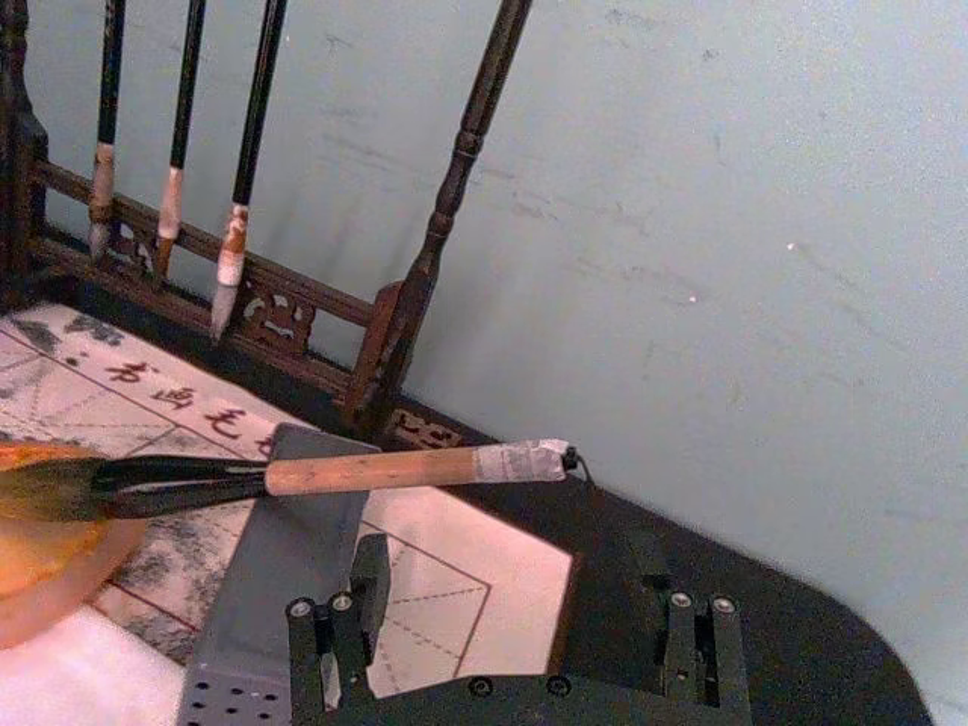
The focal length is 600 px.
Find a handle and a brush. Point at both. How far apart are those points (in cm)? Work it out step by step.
Handle: at (525, 460), depth ≈ 20.8 cm
Brush: at (58, 487), depth ≈ 21.9 cm
Gap across the image ≈ 17.3 cm
Depth gap = 21.9 - 20.8 = 1.1 cm
Straight-line distance = sqrt(gap across the image^2 + depth gap^2) = sqrt(17.3^2 + 1.1^2) = 17.3 cm
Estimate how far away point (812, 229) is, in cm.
34.8
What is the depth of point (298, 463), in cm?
22.5
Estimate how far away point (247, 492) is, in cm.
22.7
